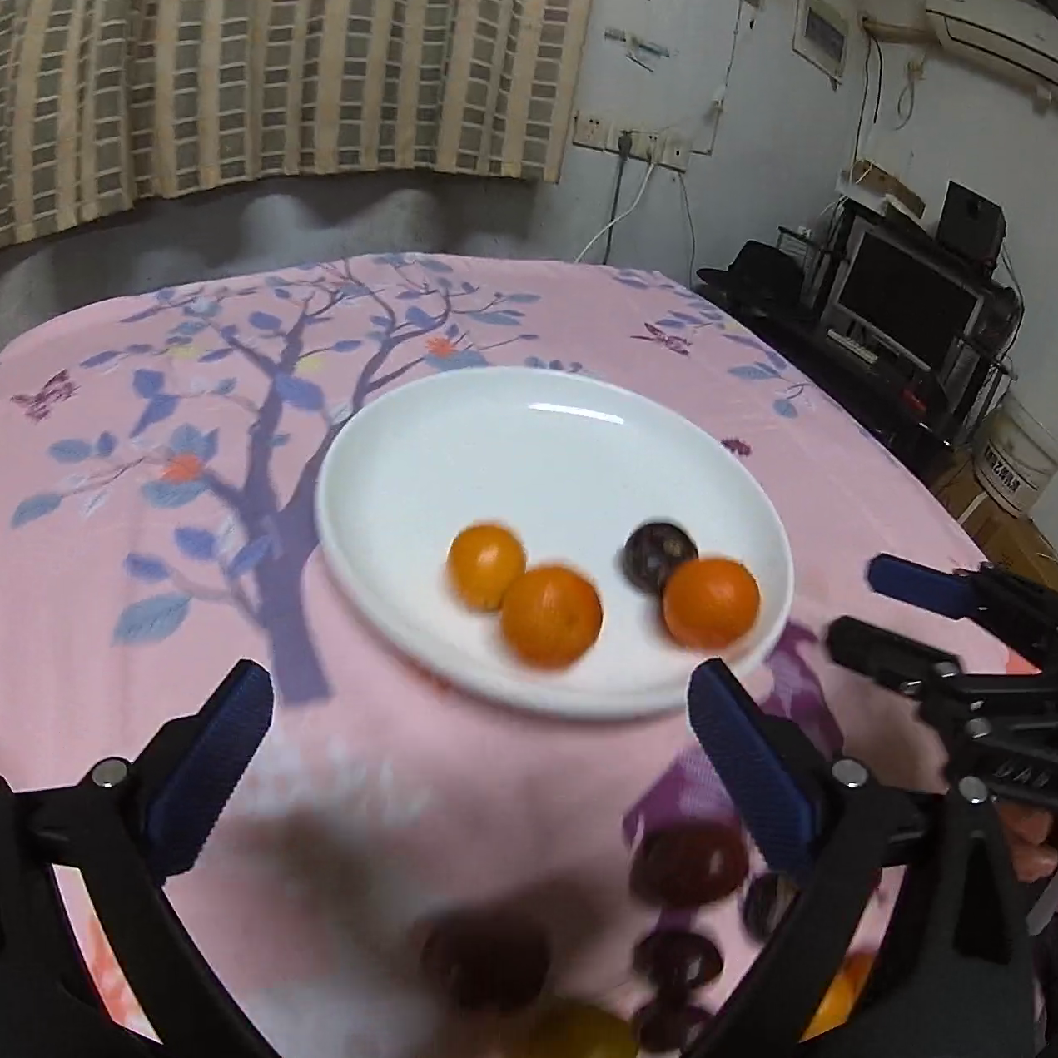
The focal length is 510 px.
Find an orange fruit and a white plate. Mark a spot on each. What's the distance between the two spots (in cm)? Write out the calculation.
Orange fruit: at (553, 608), depth ≈ 19.4 cm
White plate: at (562, 459), depth ≈ 32.2 cm
Difference in the image plane ≈ 7.8 cm
Depth difference = 32.2 - 19.4 = 12.8 cm
Straight-line distance = √(difference in the image plane² + depth difference²) = √(7.8² + 12.8²) = 15.0 cm
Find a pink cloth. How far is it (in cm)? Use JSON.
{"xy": [104, 529], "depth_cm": 23.4}
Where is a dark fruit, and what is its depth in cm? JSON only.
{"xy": [654, 548], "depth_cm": 24.5}
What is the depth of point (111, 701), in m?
0.171
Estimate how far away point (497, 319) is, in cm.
48.1
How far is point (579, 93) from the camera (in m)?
0.800
